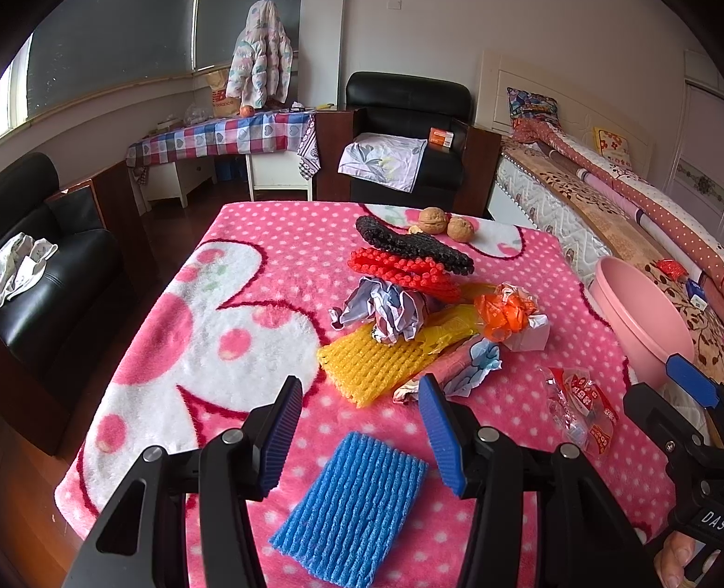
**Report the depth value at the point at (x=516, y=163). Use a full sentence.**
The range from the camera to the point at (x=516, y=163) is 105.4 centimetres.

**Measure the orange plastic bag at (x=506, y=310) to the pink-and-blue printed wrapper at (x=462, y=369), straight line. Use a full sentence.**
The orange plastic bag at (x=506, y=310) and the pink-and-blue printed wrapper at (x=462, y=369) sit about 5.9 centimetres from each other.

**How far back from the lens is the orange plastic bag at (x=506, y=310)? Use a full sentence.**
Seen from the camera, the orange plastic bag at (x=506, y=310) lies at a depth of 19.8 centimetres.

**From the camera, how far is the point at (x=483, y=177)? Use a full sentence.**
In this image, the depth of the point at (x=483, y=177) is roughly 127.7 centimetres.

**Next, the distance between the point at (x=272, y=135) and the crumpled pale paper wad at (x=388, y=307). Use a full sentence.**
The segment joining the point at (x=272, y=135) and the crumpled pale paper wad at (x=388, y=307) has a length of 143.5 centimetres.

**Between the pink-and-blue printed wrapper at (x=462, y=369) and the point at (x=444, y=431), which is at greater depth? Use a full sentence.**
When the pink-and-blue printed wrapper at (x=462, y=369) and the point at (x=444, y=431) are compared by camera distance, the farther is the pink-and-blue printed wrapper at (x=462, y=369).

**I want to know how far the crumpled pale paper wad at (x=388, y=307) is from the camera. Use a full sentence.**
Looking through the camera, the crumpled pale paper wad at (x=388, y=307) is about 18.7 centimetres away.

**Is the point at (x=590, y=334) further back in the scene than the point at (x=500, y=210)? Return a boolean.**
false

